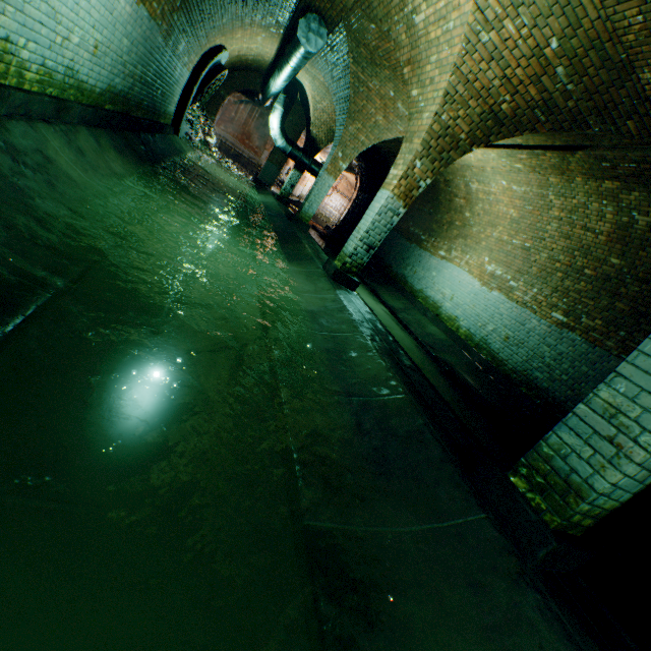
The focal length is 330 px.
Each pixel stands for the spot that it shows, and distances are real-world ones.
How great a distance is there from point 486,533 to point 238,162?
32.6 metres

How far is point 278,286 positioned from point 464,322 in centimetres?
673

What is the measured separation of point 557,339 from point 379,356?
5730 millimetres

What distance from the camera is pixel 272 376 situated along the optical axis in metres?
2.96

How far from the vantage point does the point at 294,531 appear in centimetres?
180

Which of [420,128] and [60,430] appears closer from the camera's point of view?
[60,430]

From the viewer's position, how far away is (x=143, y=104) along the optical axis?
24.3ft

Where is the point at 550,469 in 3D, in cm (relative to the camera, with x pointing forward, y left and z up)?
(221, -153, -98)

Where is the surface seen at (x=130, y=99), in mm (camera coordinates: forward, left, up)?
(6465, 3869, 4495)

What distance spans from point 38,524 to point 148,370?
3.50 feet

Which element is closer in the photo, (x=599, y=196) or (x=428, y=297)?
(x=599, y=196)

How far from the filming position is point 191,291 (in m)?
3.51

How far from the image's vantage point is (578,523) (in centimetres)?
215

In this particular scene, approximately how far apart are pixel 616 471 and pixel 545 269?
24.8 ft

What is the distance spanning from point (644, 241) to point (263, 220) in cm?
870

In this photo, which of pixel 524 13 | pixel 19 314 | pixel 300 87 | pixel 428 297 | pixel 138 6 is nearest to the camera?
pixel 19 314

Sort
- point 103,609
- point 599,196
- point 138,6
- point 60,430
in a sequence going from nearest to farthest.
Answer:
1. point 103,609
2. point 60,430
3. point 138,6
4. point 599,196

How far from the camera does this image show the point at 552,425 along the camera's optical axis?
6.64 metres

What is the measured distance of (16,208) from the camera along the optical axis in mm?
2508

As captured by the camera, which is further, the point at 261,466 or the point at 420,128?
the point at 420,128

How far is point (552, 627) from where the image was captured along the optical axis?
1713 millimetres

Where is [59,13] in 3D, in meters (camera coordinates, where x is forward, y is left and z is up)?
(3.37, 2.76, 3.23)

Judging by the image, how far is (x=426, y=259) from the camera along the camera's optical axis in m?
12.3
